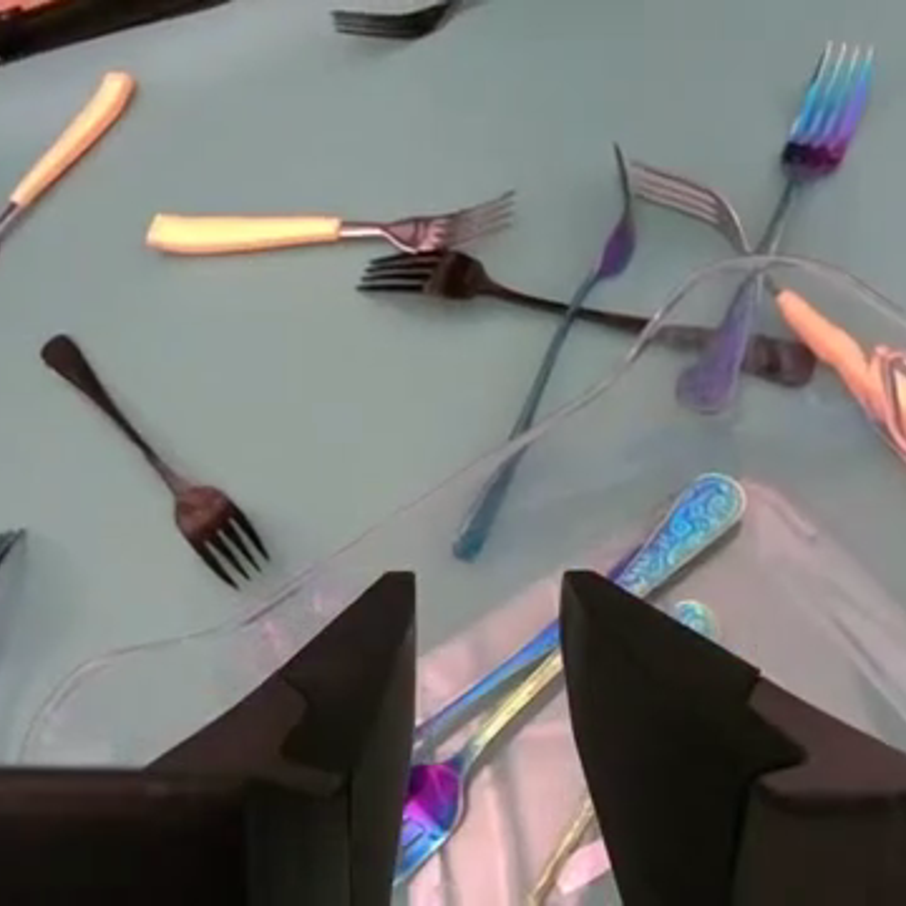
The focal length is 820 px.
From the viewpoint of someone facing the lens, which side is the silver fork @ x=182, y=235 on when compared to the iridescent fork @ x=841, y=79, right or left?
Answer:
right
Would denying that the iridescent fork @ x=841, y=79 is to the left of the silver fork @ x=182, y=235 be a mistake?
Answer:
no
